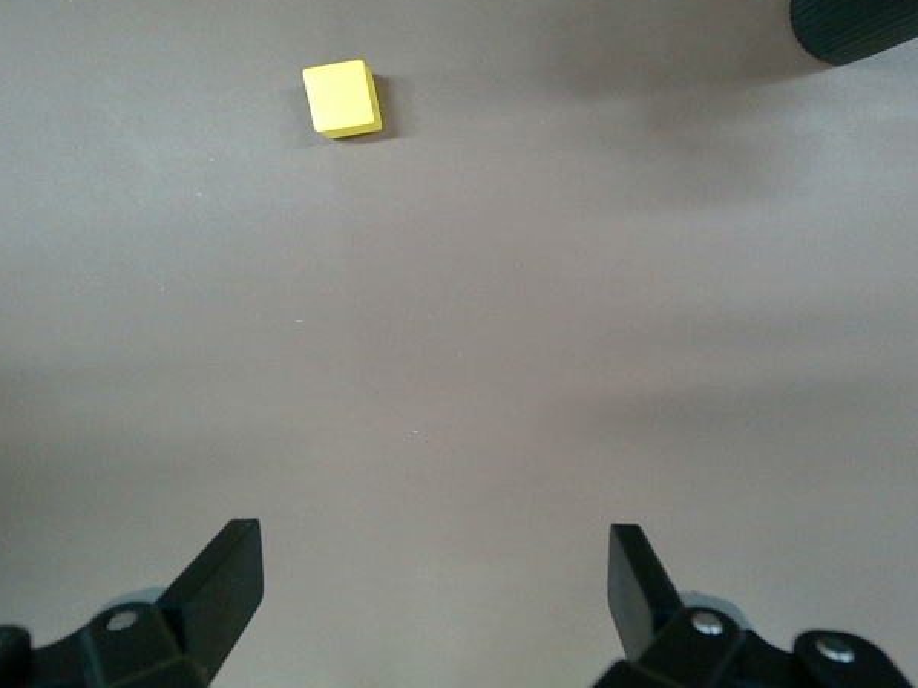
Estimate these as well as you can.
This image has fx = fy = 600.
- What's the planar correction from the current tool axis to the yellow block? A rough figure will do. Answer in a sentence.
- Shift it 9 centimeters to the left and 20 centimeters up.
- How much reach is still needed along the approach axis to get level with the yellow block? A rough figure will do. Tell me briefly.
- Looks like 33 centimeters.
